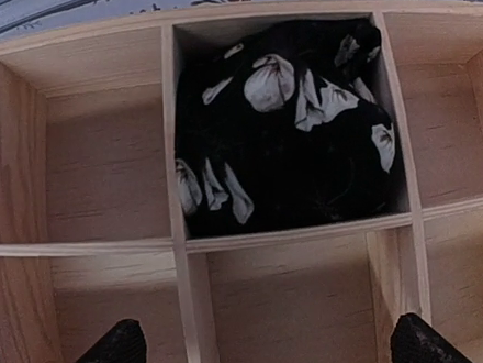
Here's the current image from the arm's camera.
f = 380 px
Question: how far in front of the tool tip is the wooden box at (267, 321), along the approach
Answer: Around 42 millimetres to go.

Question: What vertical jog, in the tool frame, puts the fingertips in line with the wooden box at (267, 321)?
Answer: The gripper should go 47 millimetres down.

